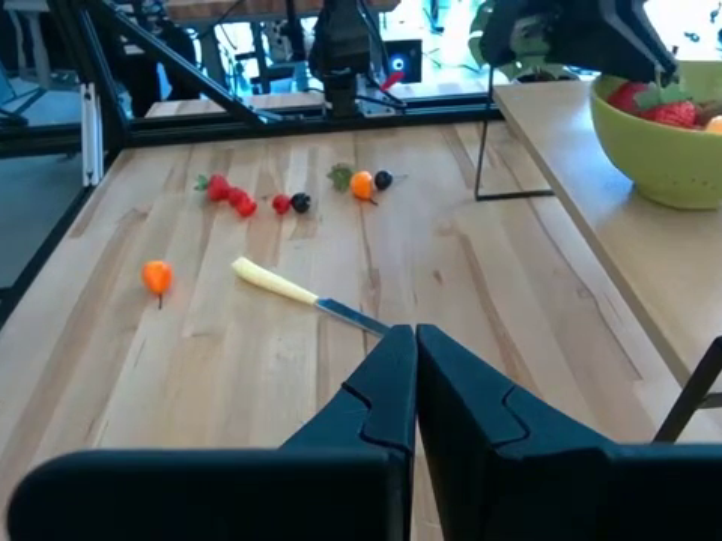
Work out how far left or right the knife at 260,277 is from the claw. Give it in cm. left by 13
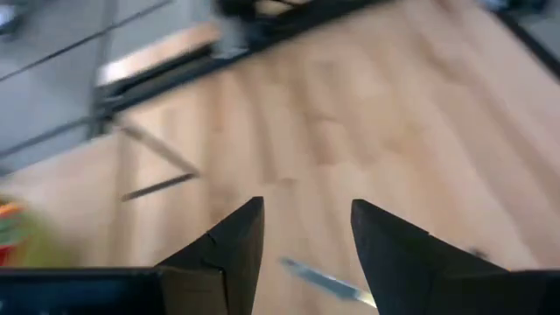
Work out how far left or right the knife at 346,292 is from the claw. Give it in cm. right by 6
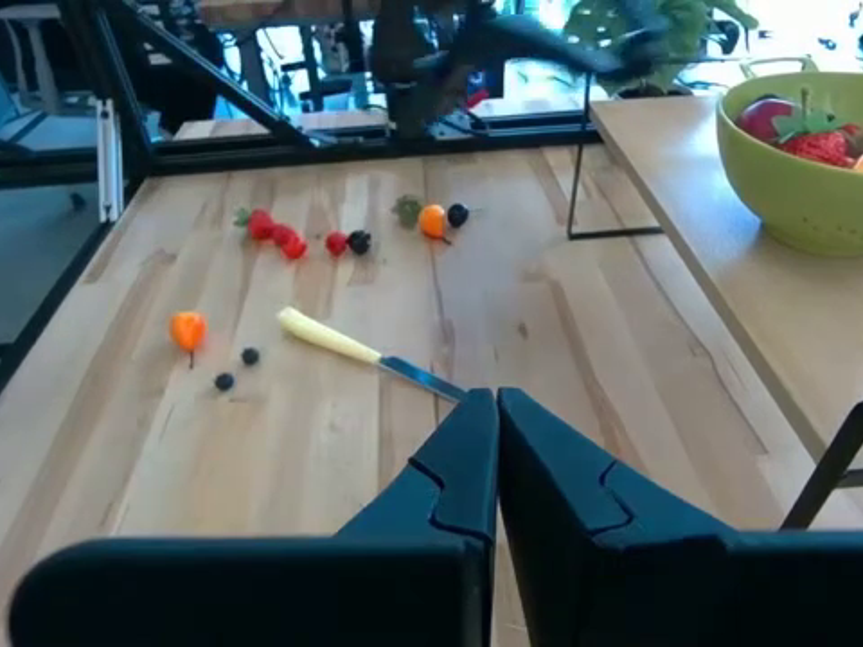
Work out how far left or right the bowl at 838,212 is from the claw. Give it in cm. right by 18
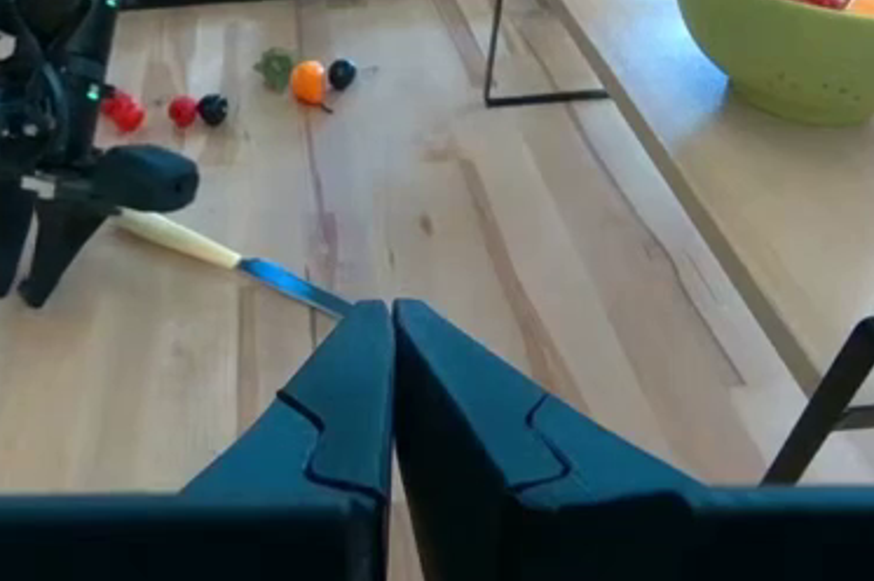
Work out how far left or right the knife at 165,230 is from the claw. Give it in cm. left by 12
